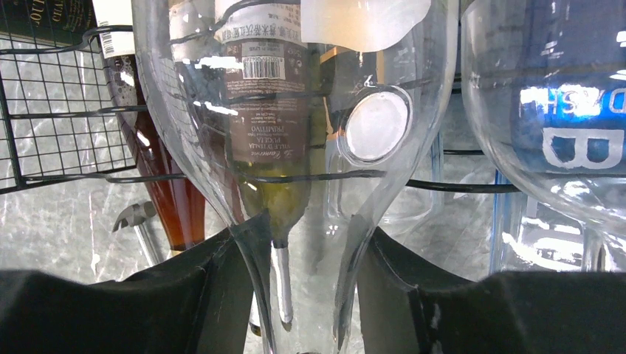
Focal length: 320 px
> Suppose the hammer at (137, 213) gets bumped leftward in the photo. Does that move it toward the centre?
no
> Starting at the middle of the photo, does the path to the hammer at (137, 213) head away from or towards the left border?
towards
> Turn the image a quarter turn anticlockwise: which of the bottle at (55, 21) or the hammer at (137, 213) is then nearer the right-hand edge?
the hammer
